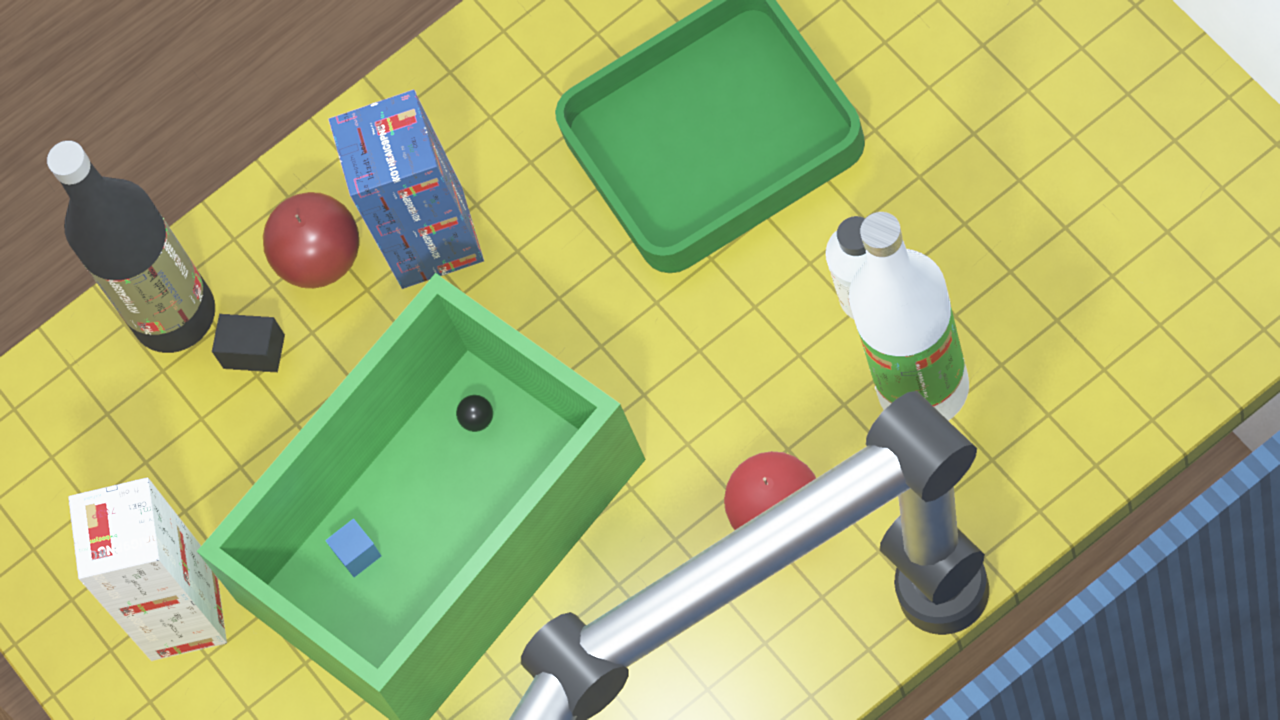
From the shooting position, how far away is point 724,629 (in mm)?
3115

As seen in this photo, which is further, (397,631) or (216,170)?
(216,170)

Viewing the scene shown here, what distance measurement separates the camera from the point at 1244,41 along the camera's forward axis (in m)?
3.18

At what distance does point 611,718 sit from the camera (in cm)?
310.1

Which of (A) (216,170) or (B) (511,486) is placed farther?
(A) (216,170)

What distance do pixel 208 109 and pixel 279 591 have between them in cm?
136.9

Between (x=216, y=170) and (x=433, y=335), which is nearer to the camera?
(x=433, y=335)

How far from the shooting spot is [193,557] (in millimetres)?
3135

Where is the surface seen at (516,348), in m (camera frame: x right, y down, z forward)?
(-0.100, -0.009, 3.114)

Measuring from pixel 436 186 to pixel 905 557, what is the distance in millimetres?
501

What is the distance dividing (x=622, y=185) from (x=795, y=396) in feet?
0.83

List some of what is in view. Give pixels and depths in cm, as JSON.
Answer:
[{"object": "block", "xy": [248, 343], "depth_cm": 325.0}, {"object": "bottle", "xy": [132, 254], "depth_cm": 313.7}]

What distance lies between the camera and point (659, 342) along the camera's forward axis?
3227 mm

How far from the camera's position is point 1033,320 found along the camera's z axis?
10.418 feet

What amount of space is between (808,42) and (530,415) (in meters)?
0.41

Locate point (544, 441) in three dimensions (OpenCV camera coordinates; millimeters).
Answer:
(-80, 68, 3206)

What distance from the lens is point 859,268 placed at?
9.870 feet

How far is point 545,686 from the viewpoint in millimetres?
2866
